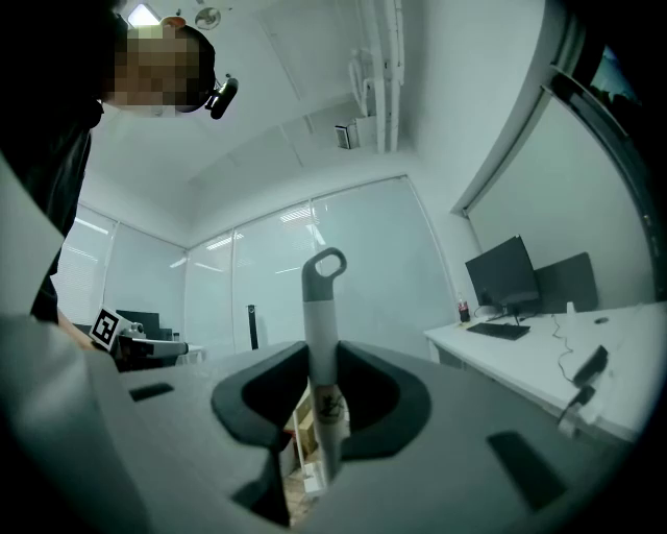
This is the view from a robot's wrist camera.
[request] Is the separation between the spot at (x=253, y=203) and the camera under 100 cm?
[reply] no
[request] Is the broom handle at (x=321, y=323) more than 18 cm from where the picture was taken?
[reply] no
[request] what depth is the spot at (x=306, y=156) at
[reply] 194 cm
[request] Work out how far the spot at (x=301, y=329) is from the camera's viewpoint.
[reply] 145 cm
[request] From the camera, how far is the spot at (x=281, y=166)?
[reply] 201 cm
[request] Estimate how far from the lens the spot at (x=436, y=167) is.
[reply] 131 cm
